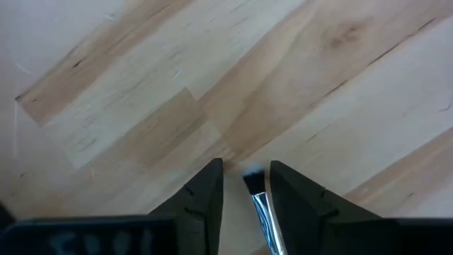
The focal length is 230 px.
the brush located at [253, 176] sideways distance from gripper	0.1 inches to the right
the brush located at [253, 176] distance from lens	4.6 inches
